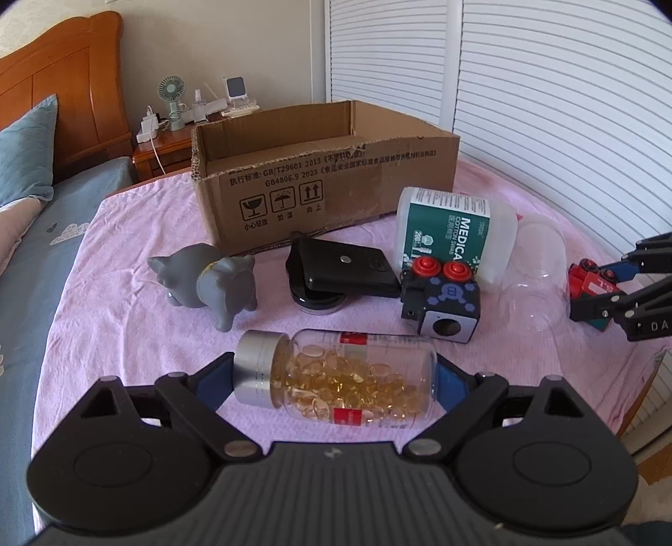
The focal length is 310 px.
What is the distance between the camera and the spot at pixel x=329, y=213? Answer: That's 26.5 cm.
Which is at a greater distance from the camera, the spot at pixel x=415, y=269 or the spot at pixel x=468, y=418? Answer: The spot at pixel x=415, y=269 sits farther back.
camera to the spot at pixel x=263, y=109 distance pls Answer: It's roughly 118.1 cm from the lens.
Based on this photo, what's the distance between the spot at pixel x=529, y=395 and the spot at pixel x=329, y=213? Answer: About 21.8 cm.
For my depth test, please say which of the spot at pixel x=427, y=185 and the spot at pixel x=549, y=192 is the farther object. Answer: the spot at pixel x=549, y=192
What's the depth to the spot at pixel x=529, y=395? Answer: Approximately 7.9 cm.
The spot at pixel x=427, y=185 from the spot at pixel x=468, y=418, distance? Answer: Close to 26.4 cm.
